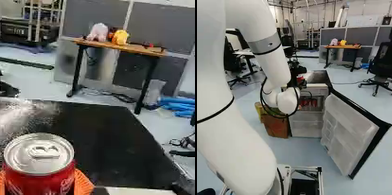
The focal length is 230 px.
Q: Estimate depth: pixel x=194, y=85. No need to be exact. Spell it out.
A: Three hundred forty centimetres
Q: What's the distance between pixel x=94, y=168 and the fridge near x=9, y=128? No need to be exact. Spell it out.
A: Nineteen centimetres
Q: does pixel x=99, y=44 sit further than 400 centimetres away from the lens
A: No
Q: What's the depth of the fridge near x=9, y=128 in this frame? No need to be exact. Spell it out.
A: Forty-four centimetres
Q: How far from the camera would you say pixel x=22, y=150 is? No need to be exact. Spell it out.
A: Seventeen centimetres
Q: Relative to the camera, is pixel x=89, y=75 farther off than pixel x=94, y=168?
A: Yes
